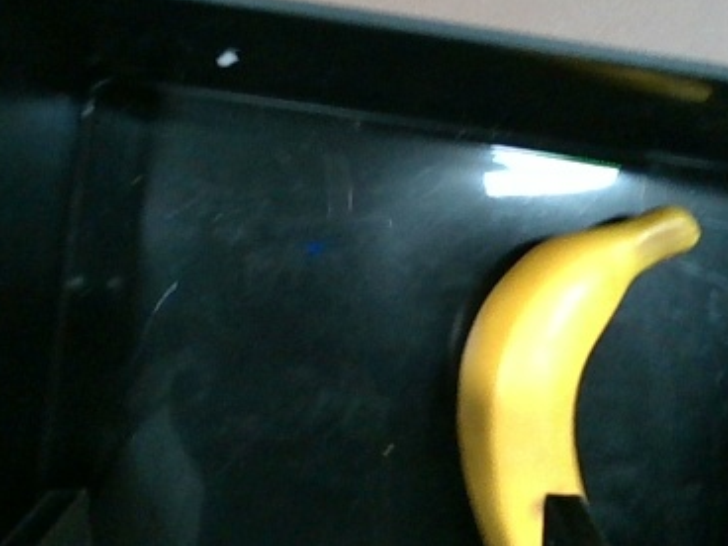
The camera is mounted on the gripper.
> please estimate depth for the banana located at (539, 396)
Roughly 25.4 cm.
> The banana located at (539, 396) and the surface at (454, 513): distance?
Roughly 6.9 cm.
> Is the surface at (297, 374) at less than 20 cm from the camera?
No.
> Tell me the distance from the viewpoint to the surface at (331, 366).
Roughly 28.9 cm.
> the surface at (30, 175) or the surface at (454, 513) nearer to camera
The surface at (30, 175).
